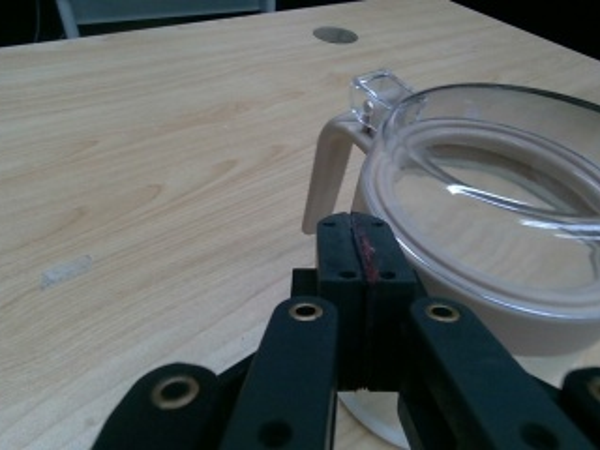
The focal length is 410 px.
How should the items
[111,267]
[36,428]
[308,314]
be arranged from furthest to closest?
[111,267] → [36,428] → [308,314]

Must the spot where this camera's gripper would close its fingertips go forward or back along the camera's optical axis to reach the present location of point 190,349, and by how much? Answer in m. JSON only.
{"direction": "forward", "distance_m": 0.057}

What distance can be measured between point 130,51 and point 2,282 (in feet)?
0.829

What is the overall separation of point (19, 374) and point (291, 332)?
145mm

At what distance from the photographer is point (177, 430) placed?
51mm

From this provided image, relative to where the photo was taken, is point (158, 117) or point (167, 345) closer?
point (167, 345)

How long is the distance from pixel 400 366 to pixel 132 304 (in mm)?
140

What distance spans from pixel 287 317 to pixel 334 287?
0.044ft

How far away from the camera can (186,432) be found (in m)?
0.051

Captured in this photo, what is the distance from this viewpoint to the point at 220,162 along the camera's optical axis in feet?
0.854

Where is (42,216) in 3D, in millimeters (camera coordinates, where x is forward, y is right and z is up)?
(215, -135, 4)

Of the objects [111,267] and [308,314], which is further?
[111,267]

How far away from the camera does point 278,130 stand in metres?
0.292

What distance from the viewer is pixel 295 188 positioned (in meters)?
0.248

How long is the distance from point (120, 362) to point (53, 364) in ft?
0.084

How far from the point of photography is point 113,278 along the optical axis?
191mm

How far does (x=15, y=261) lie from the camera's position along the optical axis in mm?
193

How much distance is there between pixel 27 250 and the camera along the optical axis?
19.8 centimetres

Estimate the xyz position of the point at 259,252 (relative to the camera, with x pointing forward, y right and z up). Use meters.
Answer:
(0.210, -0.021, -0.014)

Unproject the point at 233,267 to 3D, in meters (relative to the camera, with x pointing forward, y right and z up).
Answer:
(0.202, -0.033, -0.021)

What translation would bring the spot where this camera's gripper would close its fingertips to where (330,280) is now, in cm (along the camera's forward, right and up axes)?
(-3.3, -0.7, -0.4)

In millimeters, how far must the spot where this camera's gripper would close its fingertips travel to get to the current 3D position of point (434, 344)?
51

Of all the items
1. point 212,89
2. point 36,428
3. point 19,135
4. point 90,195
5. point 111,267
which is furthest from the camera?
point 212,89

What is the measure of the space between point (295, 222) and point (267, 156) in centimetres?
6.3

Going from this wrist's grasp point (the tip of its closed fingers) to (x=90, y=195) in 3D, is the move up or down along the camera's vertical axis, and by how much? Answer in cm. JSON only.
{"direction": "up", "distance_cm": 2.3}

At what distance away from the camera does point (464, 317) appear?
7.0 cm

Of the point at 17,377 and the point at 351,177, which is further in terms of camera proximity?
the point at 351,177
